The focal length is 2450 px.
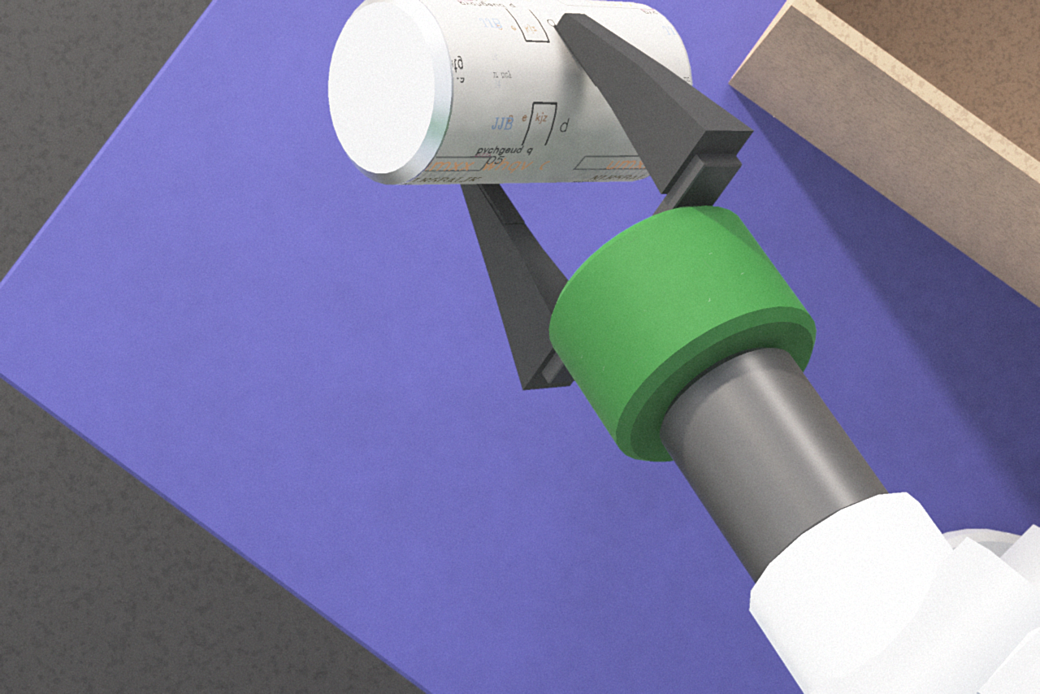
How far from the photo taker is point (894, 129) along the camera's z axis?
994 mm

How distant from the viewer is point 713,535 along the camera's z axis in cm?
113.0

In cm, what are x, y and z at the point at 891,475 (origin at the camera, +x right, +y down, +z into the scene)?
(17.2, 6.0, 113.2)

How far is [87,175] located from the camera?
44.38 inches

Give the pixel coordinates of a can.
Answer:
(484, 92)

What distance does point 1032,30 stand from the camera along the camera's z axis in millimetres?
1136

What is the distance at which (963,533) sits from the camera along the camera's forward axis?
1108 millimetres

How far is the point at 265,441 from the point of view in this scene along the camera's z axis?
1.13 m

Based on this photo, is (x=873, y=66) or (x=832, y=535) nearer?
(x=832, y=535)

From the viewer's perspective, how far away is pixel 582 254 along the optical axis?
1132 millimetres

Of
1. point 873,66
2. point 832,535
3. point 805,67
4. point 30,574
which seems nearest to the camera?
point 832,535

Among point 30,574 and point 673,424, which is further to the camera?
point 30,574

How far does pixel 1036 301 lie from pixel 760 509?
1.338 feet

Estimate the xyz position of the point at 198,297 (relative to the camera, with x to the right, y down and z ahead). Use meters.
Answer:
(-0.148, -0.023, 1.127)

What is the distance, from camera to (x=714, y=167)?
79.7cm

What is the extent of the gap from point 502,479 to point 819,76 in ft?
0.83

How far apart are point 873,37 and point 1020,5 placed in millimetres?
71

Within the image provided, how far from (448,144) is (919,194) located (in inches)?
12.91
